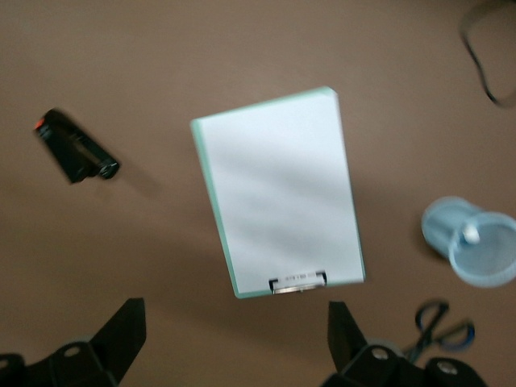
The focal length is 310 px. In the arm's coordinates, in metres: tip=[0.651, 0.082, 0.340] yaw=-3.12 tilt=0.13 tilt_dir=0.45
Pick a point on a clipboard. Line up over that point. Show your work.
Clipboard: pixel (279, 189)
Going straight down, the gripper lands at: (276, 196)
Offset right in the picture ≈ 0.004 m
Offset up in the picture ≈ 0.010 m
Picture right, in the arm's axes = (cos(yaw), sin(yaw)) = (cos(-3.12), sin(-3.12)) = (-1.000, -0.022)
Picture up, in the arm's axes = (-sin(yaw), cos(yaw)) = (0.022, -1.000)
Move = offset right * picture right + offset up * picture up = 0.004 * (-1.000, -0.022) + 0.010 * (0.022, -1.000) = (-0.004, -0.010) m
Goal = tip + move = (0.651, 0.082) + (-0.004, -0.010) = (0.647, 0.072) m
Length of the move = sqrt((-0.004)^2 + (-0.010)^2) = 0.011 m
Lined up before the move (within 0.02 m)? 0.011 < 0.02, so yes
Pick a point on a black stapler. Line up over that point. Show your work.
Black stapler: pixel (76, 144)
Going straight down, the gripper lands at: (276, 196)
Offset right in the picture ≈ -0.306 m
Offset up in the picture ≈ 0.085 m
Picture right, in the arm's axes = (cos(yaw), sin(yaw)) = (cos(-3.12), sin(-3.12)) = (-1.000, -0.022)
Picture up, in the arm's axes = (-sin(yaw), cos(yaw)) = (0.022, -1.000)
Move = offset right * picture right + offset up * picture up = -0.306 * (-1.000, -0.022) + 0.085 * (0.022, -1.000) = (0.308, -0.078) m
Goal = tip + move = (0.651, 0.082) + (0.308, -0.078) = (0.959, 0.004) m
Length of the move = sqrt(0.308^2 + (-0.078)^2) = 0.318 m
Lined up before the move (within 0.02 m)? 0.318 >= 0.02, so no
